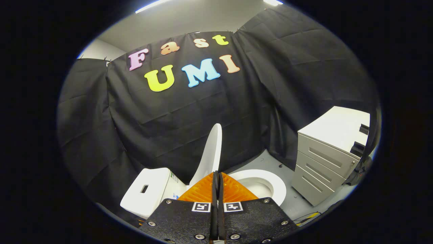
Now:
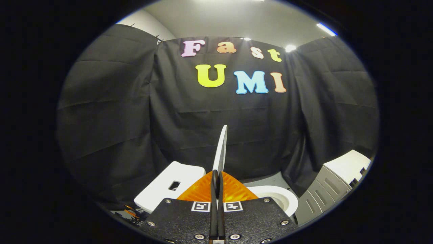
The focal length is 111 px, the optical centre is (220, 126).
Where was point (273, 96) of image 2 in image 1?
[227, 78]
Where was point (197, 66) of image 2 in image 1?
[145, 75]
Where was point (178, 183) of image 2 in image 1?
[147, 186]
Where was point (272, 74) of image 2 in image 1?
[220, 57]
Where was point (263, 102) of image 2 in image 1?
[219, 87]
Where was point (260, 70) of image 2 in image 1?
[207, 58]
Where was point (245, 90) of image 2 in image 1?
[196, 82]
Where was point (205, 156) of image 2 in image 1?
[182, 156]
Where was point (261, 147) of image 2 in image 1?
[234, 131]
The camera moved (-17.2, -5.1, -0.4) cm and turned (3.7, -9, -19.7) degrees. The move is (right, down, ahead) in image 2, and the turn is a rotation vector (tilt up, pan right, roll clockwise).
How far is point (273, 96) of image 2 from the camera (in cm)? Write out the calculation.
Same point in image 1: (227, 78)
Lens distortion: too large to triangulate
Estimated depth ≈ 115.2 cm
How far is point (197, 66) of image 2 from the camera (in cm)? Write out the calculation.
Same point in image 1: (145, 75)
Lens distortion: too large to triangulate
Estimated depth ≈ 105.2 cm
